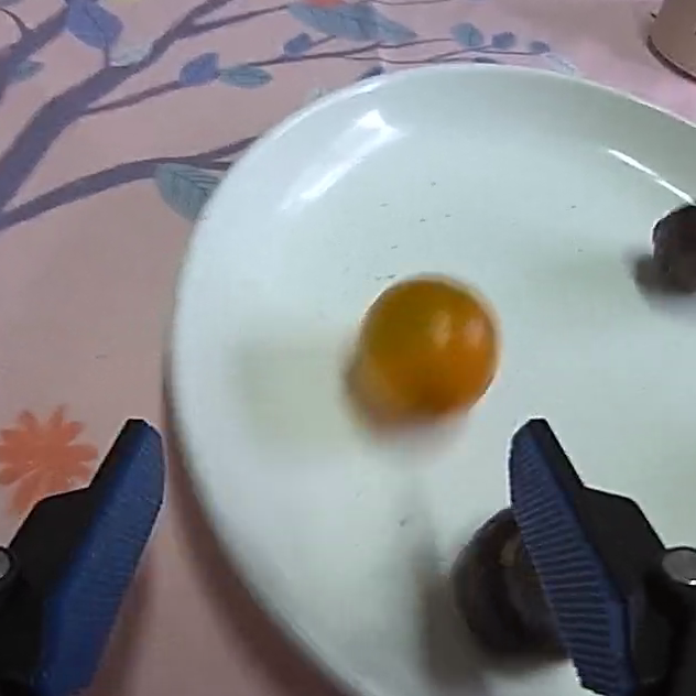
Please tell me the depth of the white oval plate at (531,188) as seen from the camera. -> Roughly 255 mm.
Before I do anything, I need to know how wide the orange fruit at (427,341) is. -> Just about 35 mm.
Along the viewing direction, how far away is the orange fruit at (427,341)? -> The depth is 161 mm.
